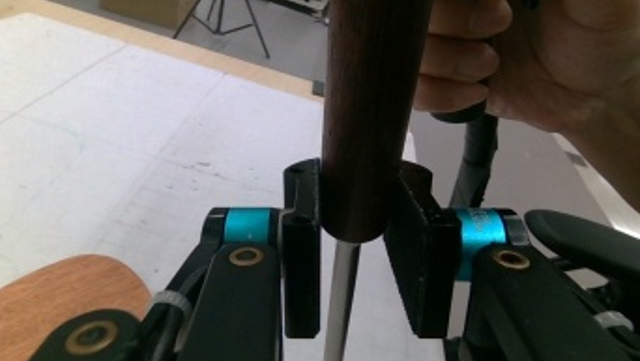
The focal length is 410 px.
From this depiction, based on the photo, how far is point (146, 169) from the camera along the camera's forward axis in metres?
0.33

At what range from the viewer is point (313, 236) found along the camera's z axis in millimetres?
78

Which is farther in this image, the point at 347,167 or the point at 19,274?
the point at 19,274

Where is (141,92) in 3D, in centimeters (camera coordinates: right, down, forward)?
(-18.7, -9.2, 41.7)

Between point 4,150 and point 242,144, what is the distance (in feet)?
0.62

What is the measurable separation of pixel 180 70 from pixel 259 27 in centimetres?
214.1

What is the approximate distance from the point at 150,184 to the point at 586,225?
405mm

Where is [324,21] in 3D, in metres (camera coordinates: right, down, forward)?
(0.034, -1.157, 2.924)

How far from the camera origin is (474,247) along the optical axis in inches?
3.16

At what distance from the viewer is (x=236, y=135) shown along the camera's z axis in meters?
0.40

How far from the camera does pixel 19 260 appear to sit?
0.782ft

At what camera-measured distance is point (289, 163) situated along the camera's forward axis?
1.291 feet

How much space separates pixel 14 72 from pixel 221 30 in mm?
1963

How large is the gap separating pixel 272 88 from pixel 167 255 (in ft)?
0.96

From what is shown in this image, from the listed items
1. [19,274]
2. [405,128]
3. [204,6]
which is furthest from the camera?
[204,6]

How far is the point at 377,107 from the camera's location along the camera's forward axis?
0.262 ft

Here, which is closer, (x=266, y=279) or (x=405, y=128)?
(x=266, y=279)

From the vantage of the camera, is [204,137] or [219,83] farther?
[219,83]

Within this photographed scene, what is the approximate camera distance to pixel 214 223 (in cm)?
8.7

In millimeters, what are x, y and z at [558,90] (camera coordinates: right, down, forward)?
(111, -42, 189)

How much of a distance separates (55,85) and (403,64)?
1.371ft

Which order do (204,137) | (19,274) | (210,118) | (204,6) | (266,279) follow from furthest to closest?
(204,6) → (210,118) → (204,137) → (19,274) → (266,279)

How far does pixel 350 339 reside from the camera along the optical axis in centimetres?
26.3
